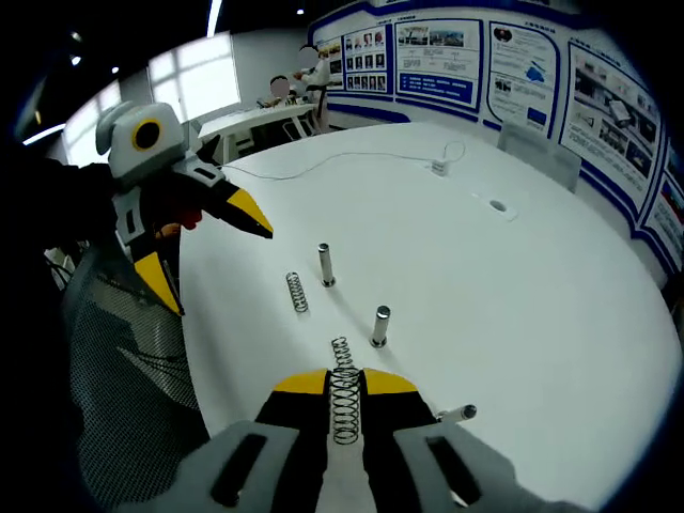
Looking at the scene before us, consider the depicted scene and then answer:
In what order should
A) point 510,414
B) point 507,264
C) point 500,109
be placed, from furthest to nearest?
point 500,109, point 507,264, point 510,414

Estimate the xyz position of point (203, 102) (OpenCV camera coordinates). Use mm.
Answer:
(-2644, -2986, 2707)

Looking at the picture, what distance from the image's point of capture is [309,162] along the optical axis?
21.91 inches

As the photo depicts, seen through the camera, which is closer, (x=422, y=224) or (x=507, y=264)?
(x=507, y=264)

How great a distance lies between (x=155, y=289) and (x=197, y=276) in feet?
0.703

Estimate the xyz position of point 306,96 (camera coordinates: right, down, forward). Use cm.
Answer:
(-43.4, -179.1, 190.4)

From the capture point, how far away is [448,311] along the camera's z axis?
23.6cm

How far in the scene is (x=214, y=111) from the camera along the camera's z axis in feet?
9.721

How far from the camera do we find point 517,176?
0.530 meters

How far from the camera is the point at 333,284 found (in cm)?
27.2

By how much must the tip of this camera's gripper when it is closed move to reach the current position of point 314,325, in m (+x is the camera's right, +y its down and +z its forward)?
(-0.038, 0.005, 0.110)

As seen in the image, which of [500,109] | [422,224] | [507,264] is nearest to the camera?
[507,264]

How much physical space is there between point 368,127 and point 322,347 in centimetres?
93.6

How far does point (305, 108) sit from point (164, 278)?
229.2cm

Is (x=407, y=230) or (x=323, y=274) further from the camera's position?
(x=407, y=230)

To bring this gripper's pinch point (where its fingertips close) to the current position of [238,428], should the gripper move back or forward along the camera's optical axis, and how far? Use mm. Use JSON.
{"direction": "back", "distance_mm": 77}

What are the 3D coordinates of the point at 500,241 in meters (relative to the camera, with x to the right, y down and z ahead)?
(0.262, -0.038, 0.317)

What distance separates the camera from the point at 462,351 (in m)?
0.202

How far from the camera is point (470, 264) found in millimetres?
284

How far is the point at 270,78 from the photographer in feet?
10.113

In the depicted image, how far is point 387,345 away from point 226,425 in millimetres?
186

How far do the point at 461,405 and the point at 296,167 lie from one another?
595mm

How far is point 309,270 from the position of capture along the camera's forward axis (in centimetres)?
29.0

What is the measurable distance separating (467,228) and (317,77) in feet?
8.292

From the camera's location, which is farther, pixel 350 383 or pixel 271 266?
pixel 271 266

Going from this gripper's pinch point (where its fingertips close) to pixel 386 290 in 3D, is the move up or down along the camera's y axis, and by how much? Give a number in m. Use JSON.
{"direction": "up", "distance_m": 0.030}

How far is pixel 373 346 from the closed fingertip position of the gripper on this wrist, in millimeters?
95
